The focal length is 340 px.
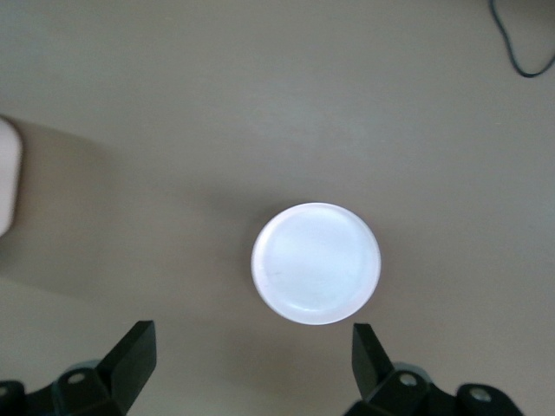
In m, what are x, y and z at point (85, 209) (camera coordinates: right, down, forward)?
(-0.305, 0.000, 0.522)

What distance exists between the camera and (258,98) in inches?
18.87

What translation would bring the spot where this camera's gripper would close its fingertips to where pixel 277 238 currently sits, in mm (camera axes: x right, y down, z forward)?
(7, -16, 337)

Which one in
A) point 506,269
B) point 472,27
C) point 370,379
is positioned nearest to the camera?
point 370,379

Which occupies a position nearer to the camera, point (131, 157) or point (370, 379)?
point (370, 379)

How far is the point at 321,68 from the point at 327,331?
0.394 metres

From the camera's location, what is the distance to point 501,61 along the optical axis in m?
0.449

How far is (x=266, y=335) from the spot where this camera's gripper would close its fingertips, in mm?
395

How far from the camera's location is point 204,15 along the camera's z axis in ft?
1.532

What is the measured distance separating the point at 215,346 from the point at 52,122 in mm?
430

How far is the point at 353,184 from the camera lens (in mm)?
488

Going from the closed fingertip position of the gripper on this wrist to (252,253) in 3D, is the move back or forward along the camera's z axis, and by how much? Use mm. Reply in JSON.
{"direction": "forward", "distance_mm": 333}

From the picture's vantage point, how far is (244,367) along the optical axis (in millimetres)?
543

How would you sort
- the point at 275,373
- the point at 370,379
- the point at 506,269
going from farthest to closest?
1. the point at 275,373
2. the point at 506,269
3. the point at 370,379

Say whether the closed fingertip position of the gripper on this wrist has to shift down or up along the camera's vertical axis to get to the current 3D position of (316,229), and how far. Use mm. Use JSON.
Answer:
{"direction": "up", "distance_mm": 30}

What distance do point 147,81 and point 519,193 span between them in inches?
21.98

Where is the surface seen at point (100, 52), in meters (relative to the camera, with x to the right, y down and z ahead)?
(-0.262, -0.229, 0.485)

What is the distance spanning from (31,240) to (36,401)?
54.3 centimetres

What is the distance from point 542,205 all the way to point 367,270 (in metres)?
0.264

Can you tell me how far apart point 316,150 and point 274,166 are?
0.216ft

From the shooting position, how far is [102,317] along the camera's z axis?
0.548 m

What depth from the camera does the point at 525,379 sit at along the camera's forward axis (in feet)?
1.684

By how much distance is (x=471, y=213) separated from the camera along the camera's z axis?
48.2 cm

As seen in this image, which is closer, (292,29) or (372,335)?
(372,335)

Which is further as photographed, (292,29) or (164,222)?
(164,222)

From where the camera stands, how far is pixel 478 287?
49.8cm

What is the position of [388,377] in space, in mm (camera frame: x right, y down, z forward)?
(36, 55, 110)
